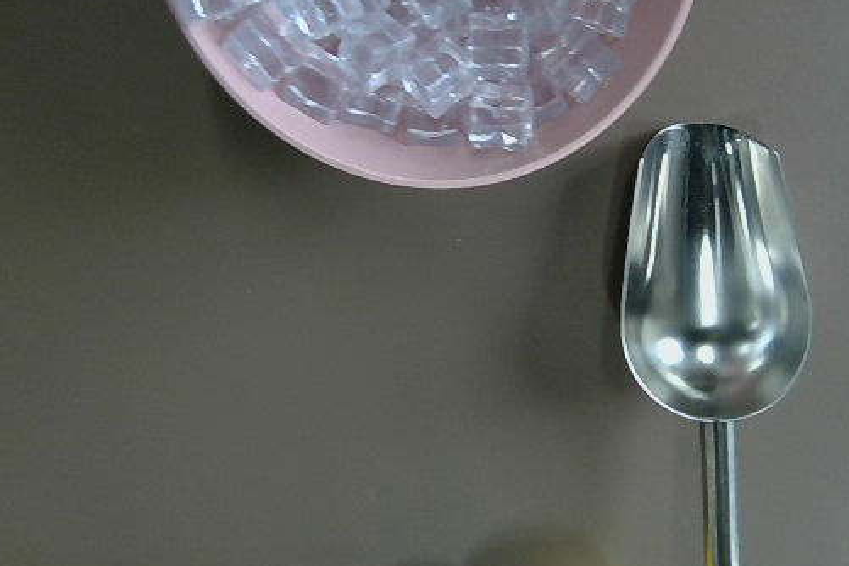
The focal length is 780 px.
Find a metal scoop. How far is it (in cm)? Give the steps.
Position in the image: (715, 314)
Edges: (626, 354), (804, 354)
Span in pixels = 804 - 626 = 178 px
Actual span ≈ 9.0 cm
Depth = focal length · actual span / span in pixels = 780 · 9.0 / 178 = 39.4 cm
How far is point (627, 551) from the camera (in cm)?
47.3
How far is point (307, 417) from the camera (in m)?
0.43
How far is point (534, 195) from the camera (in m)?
0.41
